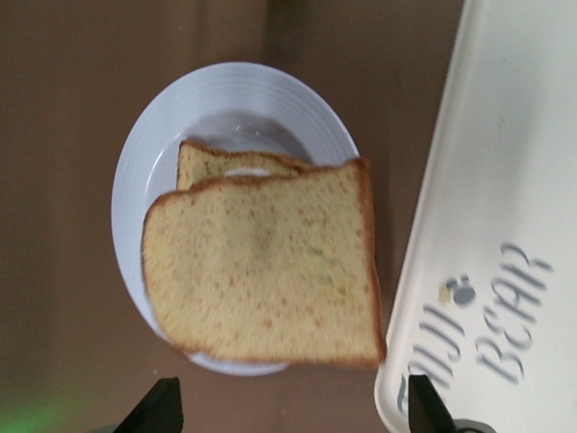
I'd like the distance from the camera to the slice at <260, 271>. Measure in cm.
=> 23.3 cm
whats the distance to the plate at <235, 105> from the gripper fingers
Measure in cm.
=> 19.2 cm
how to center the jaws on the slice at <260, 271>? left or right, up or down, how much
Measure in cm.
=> Left: 2.5 cm, up: 3.3 cm
